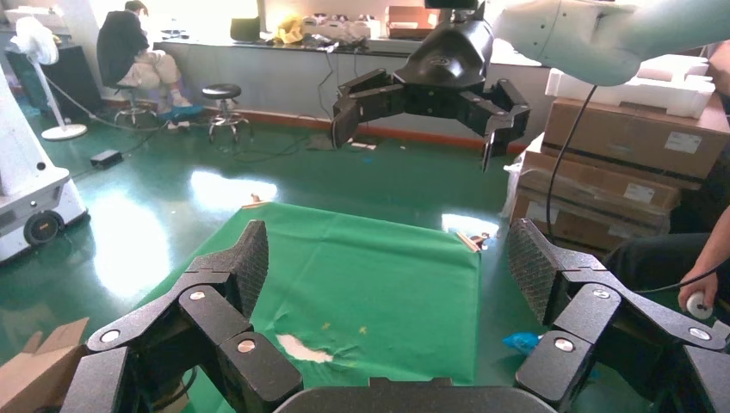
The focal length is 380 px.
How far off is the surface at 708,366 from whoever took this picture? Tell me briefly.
The range from the camera to the surface at 708,366 is 8.1 cm.

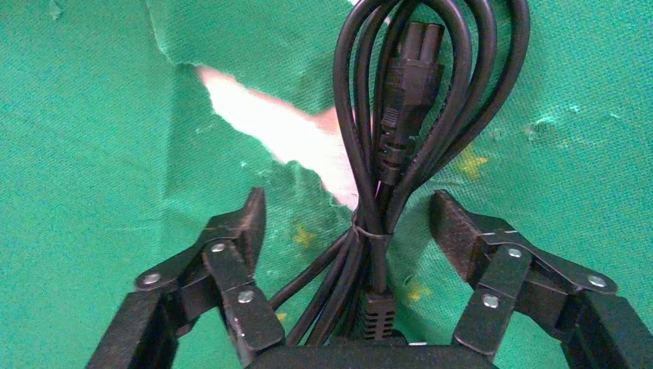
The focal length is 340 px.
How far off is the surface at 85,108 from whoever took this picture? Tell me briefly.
The range from the camera to the surface at 85,108 is 18.0 cm.

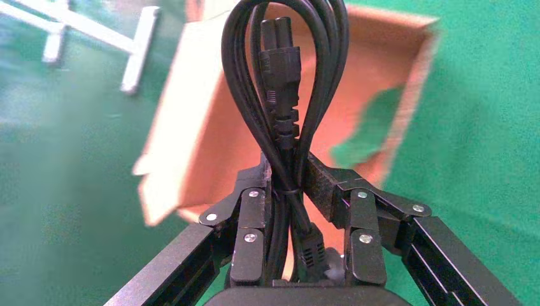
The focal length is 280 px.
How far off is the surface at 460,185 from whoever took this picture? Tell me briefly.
The range from the camera to the surface at 460,185 is 23.2 cm.

